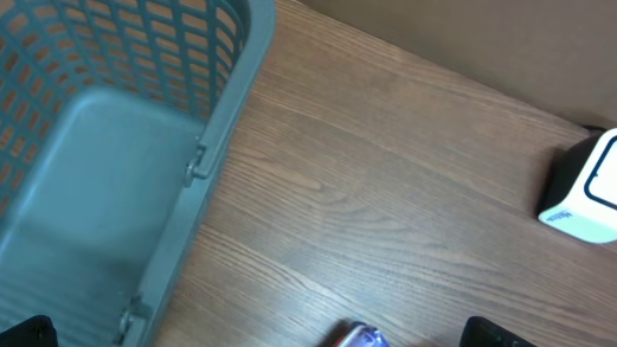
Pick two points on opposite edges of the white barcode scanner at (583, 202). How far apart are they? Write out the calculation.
Physical size ≈ 12.9 cm
Edge pixels: (583, 141), (583, 239)
Size in the image = 239 − 141 = 98 px
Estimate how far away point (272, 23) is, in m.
0.237
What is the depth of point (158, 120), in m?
0.532
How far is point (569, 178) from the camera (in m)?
0.489
